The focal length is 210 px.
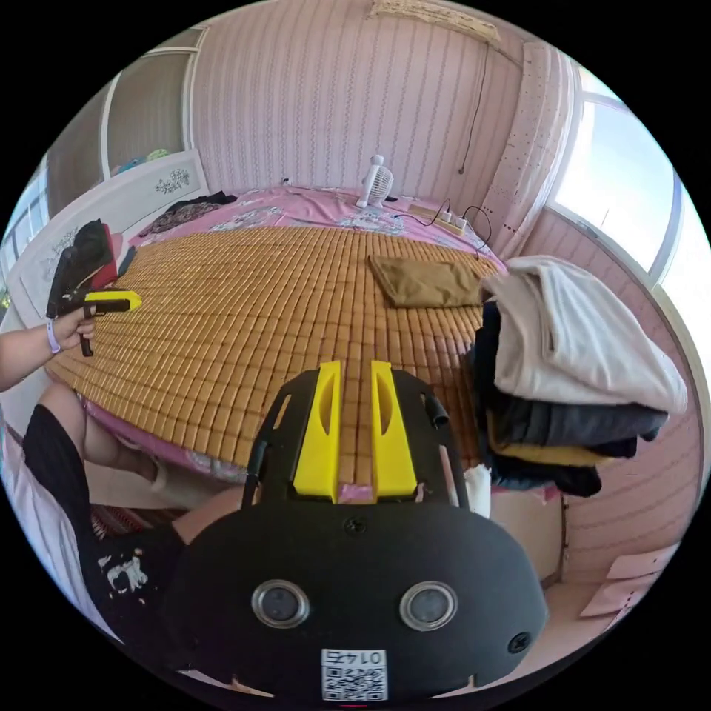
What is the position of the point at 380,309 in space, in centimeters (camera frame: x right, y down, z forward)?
(5.3, -12.8, 49.3)

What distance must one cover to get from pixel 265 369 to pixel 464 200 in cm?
209.6

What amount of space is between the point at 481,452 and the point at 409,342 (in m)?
0.260

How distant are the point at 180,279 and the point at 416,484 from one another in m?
0.829

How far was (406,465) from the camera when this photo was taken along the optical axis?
6.4 cm

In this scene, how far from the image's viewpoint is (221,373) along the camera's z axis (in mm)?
346

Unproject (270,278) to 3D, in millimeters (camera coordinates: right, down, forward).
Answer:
(-249, -238, 532)

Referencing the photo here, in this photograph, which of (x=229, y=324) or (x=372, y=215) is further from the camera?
(x=372, y=215)

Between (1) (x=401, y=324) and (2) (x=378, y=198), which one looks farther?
(2) (x=378, y=198)

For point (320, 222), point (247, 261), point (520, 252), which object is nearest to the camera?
point (247, 261)

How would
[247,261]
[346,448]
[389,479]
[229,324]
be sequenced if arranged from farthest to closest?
[247,261] → [229,324] → [346,448] → [389,479]

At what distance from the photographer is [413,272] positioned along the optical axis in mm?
623

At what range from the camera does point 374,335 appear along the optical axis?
1.450ft

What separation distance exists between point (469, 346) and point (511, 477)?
1.007 ft

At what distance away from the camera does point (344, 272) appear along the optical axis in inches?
22.72

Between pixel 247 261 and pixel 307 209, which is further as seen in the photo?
pixel 307 209

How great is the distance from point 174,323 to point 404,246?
0.827 meters

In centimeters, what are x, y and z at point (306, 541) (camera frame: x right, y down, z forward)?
(-1.3, 4.5, 4.0)

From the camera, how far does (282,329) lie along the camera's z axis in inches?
16.66

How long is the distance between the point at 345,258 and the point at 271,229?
0.430 metres

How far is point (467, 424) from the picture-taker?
0.341 metres

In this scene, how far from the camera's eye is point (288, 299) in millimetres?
484

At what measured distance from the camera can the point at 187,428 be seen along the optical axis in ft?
0.904
